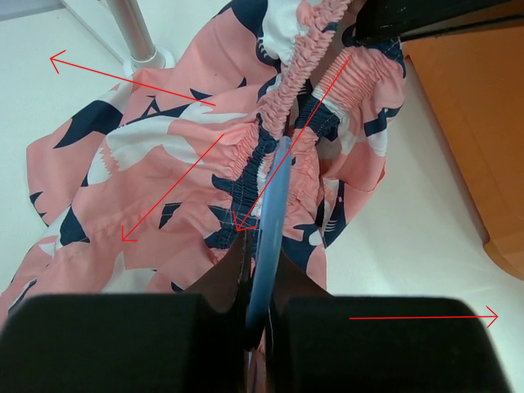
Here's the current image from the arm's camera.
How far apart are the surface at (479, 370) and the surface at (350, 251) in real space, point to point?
~29.0 cm
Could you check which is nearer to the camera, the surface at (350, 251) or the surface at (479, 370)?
The surface at (479, 370)
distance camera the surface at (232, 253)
~11.0 cm
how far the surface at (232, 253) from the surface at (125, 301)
~7.7 cm
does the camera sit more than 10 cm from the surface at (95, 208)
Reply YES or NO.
YES
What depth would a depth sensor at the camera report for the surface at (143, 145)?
~20.5 cm
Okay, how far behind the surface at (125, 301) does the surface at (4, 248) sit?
~25.9 cm
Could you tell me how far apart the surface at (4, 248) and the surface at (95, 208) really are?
~16.2 cm
